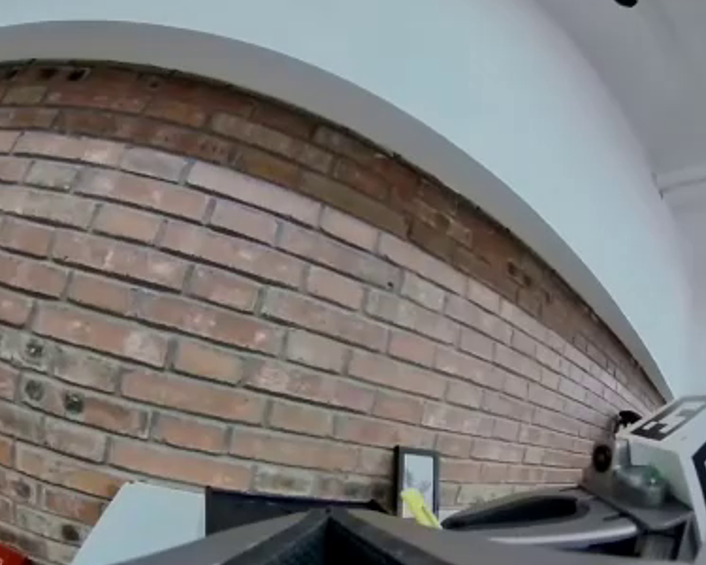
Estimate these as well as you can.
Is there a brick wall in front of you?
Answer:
Yes, a brick wall fills much of the view.
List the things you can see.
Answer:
I can see a brick wall, a white upper wall, a white flat-sided object, a black object, a dark-framed rectangular item, a yellow object, a grey and black rounded object, and a white object with black markings.
From this vantage point, how far off is the point at x=497, y=452 in centimeters? Roughly is fine. Don't use digits.
Answer:
sixty centimetres
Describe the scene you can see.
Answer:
A reddish brick wall stretches across the view, with a smooth white surface above it. Along the bottom are several objects, including a white panel-like shape, a small dark-framed item, something bright yellow and some grey and black equipment. The dark shape at the bottom edge appears to be part of my gripper.
From this vantage point, how far off is the point at x=368, y=492 in centimeters? Roughly is fine. Don't use digits.
Answer:
forty-four centimetres
Depth check: which is nearer the camera, the point at x=565, y=321 or the point at x=394, y=443?
Answer:
the point at x=394, y=443
In this picture, how far from the camera is the box located at x=262, y=509 in centimeters? Roughly is fine. Don't use digits.
Answer:
twenty-four centimetres
